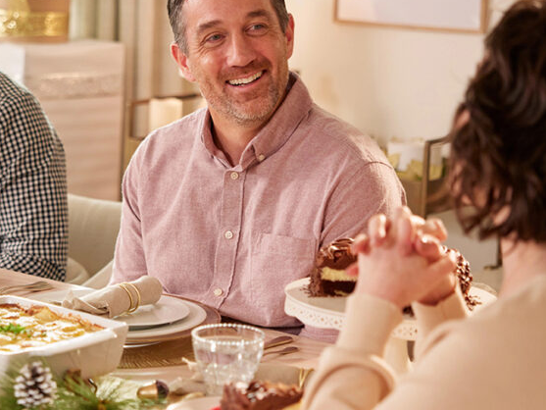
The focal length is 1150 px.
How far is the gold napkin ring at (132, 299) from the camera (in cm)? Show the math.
Edge pixels: (124, 282), (133, 312)
Actual span ≈ 4.9 cm
Span in the image = √((133 − 124)² + (312 − 282)²) = 31 px
Depth = focal length × actual span ÷ span in the image = 1150 × 4.9 ÷ 31 = 181.8 cm
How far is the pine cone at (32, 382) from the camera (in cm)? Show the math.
Edge pixels: (31, 362), (31, 409)
Actual span ≈ 5.9 cm
Span in the image = 409 − 362 = 47 px
Depth = focal length × actual span ÷ span in the image = 1150 × 5.9 ÷ 47 = 144.4 cm
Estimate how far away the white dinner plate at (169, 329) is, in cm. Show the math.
Edge pixels: (127, 345), (199, 304)
Actual span ≈ 13.0 cm
Span in the image = √((199 − 127)² + (345 − 304)²) = 83 px
Depth = focal length × actual span ÷ span in the image = 1150 × 13.0 ÷ 83 = 180.1 cm
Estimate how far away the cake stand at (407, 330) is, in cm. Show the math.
Edge pixels: (285, 293), (495, 298)
Actual span ≈ 28.8 cm
Span in the image = √((495 − 285)² + (298 − 293)²) = 210 px
Depth = focal length × actual span ÷ span in the image = 1150 × 28.8 ÷ 210 = 157.7 cm
